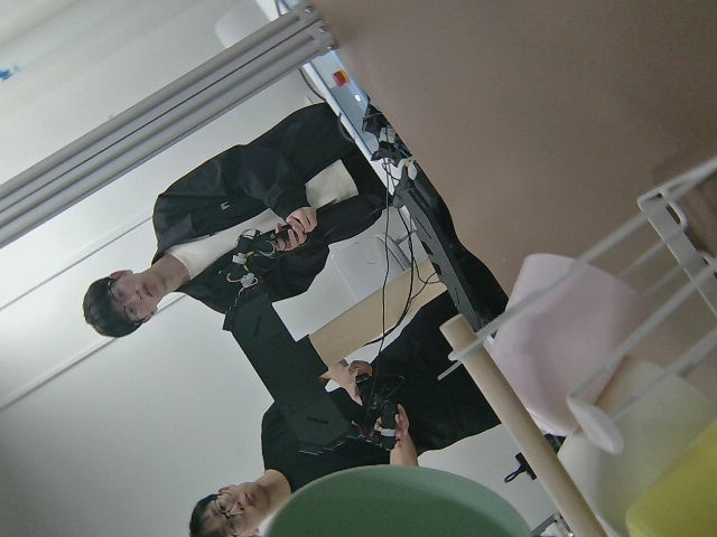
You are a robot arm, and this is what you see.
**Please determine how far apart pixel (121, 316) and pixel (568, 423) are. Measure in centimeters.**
About 158.5 centimeters

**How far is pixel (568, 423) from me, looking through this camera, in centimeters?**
About 27.7 centimeters

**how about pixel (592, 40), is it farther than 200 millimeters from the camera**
Yes

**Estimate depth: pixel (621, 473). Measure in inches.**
About 10.5 inches

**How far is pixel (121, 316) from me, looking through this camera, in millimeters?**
About 1615 millimeters

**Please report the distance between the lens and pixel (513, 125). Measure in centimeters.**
About 44.1 centimeters

